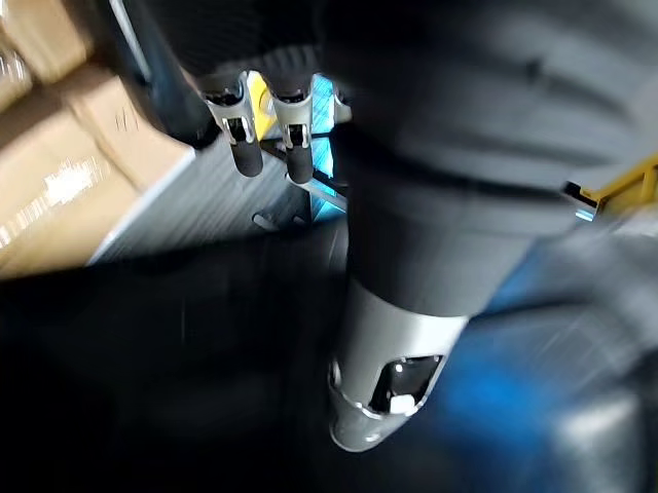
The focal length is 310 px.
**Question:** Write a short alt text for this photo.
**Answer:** A blurry close-up of a robot hand's grey and black fingers, with cardboard boxes in the background.

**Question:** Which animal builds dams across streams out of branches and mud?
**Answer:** The beaver

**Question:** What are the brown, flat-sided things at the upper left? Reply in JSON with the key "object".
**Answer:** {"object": "cardboard boxes"}

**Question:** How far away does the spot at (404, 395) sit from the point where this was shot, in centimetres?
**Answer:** About 9.3 centimeters from the camera.

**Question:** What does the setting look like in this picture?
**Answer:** It looks like an indoor work area with a grey surface and brown cardboard boxes, though much of the view is blurred or dark.

